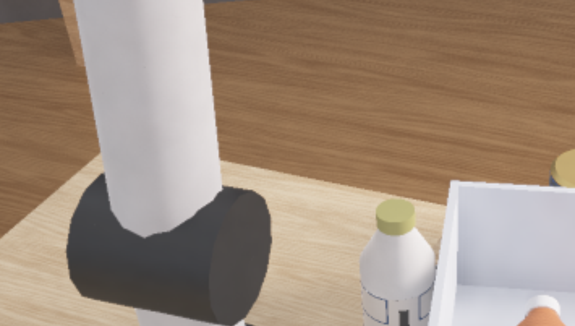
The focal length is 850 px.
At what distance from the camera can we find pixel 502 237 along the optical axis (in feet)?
2.469

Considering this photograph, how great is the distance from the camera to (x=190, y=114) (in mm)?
556

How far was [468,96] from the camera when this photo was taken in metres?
2.400

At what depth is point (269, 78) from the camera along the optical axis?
258.7 cm

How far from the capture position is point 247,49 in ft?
9.041
